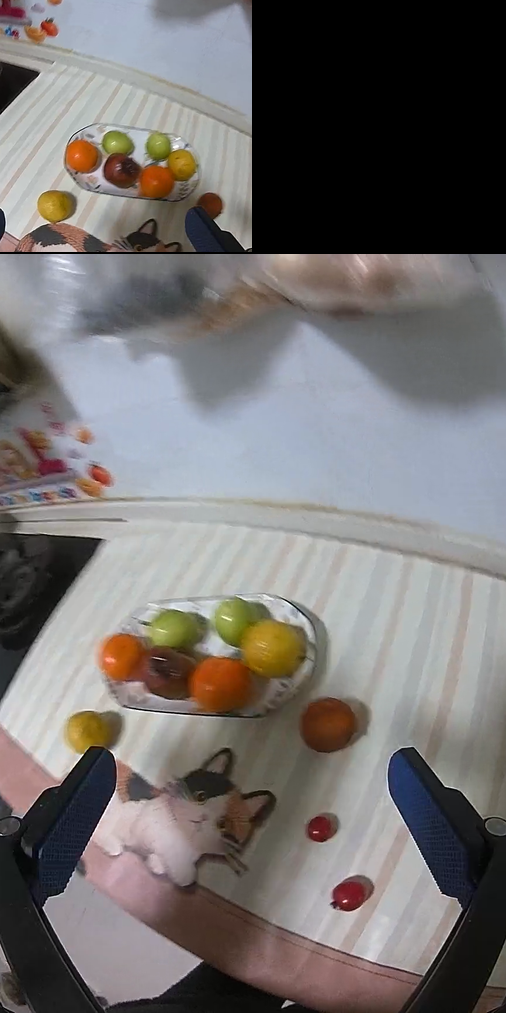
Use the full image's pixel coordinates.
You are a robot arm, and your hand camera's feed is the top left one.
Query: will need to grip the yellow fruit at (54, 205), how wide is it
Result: Approx. 2.3 in
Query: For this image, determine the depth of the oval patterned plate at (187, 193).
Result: Approx. 15.2 in
